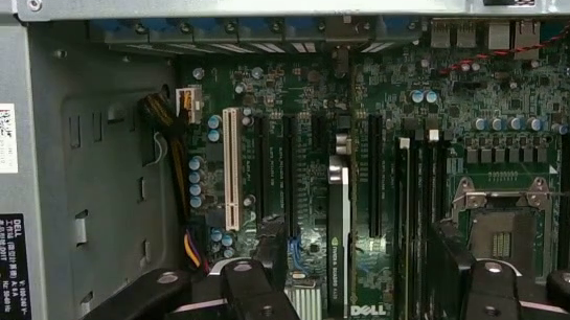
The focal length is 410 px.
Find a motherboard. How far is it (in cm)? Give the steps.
Location: (366, 145)
Opposite edges: (191, 206), (564, 165)
Size in the image = sqrt((564 - 191)**2 + (206 - 165)**2) = 375 px
Actual size ~ 27.6 cm
Depth = focal length * actual size / size in the image = 410 * 27.6 / 375 = 30.2 cm
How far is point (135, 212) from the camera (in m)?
0.233
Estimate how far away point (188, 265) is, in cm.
29.5
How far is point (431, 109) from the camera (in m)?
0.300
